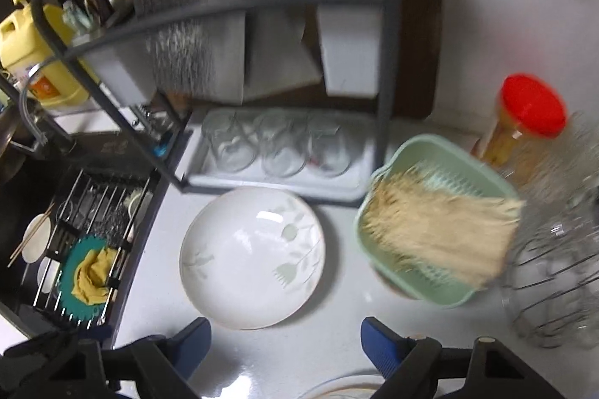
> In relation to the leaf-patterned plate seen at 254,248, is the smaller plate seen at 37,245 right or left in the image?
Left
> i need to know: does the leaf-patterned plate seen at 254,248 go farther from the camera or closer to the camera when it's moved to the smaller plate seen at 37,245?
Farther
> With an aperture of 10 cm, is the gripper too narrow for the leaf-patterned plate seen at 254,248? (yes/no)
Yes
